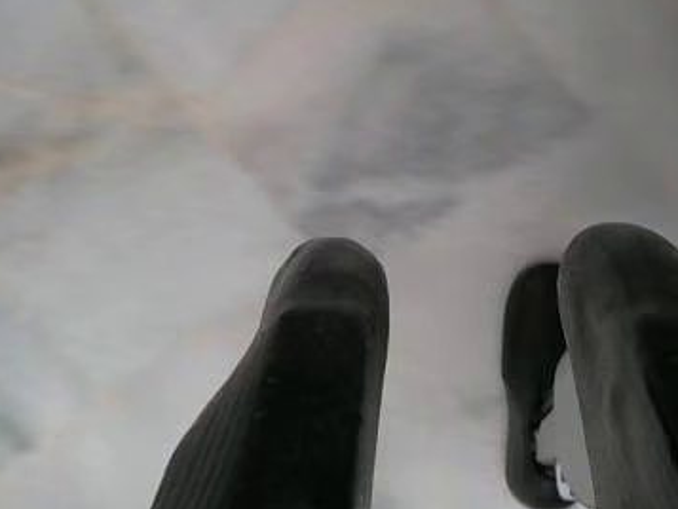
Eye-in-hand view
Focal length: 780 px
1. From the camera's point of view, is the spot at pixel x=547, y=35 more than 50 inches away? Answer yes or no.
No.
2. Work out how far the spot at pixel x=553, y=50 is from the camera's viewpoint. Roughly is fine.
24 inches.
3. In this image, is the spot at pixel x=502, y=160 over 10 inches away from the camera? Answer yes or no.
Yes.
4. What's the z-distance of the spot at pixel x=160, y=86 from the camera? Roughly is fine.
27 inches.
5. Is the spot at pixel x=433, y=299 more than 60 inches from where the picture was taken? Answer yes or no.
No.
